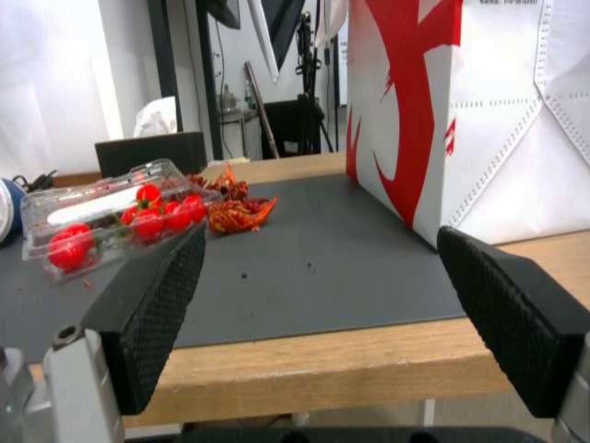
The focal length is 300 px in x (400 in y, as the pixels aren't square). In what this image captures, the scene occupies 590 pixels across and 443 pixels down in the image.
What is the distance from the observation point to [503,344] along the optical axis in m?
0.089

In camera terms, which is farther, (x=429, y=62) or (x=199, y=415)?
(x=429, y=62)

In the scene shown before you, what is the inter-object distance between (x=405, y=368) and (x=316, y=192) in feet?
1.082

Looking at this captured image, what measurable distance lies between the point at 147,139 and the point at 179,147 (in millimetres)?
73

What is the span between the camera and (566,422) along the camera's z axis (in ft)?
0.240

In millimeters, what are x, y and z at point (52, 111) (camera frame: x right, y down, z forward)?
(-615, -210, 747)

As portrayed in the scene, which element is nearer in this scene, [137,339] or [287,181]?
[137,339]

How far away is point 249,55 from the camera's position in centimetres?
270.5

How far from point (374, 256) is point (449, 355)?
4.56 inches

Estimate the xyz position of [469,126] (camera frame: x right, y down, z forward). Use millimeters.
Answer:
(146, -60, 249)

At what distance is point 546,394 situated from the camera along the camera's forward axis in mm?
75

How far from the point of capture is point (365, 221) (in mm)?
360

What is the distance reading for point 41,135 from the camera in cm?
79.9

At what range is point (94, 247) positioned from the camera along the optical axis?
12.58 inches

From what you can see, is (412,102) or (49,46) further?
(49,46)

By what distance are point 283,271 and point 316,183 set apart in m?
0.281

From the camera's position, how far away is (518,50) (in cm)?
24.6

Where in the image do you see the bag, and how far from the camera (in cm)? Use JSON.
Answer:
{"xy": [467, 112], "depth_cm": 24.6}
